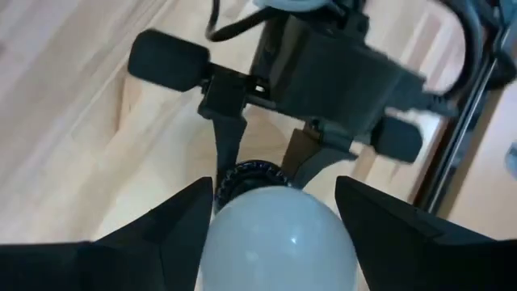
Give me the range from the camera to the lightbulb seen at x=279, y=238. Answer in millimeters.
About 84 mm.
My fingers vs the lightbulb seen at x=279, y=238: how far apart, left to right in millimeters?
Left 3 mm.
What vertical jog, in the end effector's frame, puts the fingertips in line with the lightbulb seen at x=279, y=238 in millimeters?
Down 2 mm.
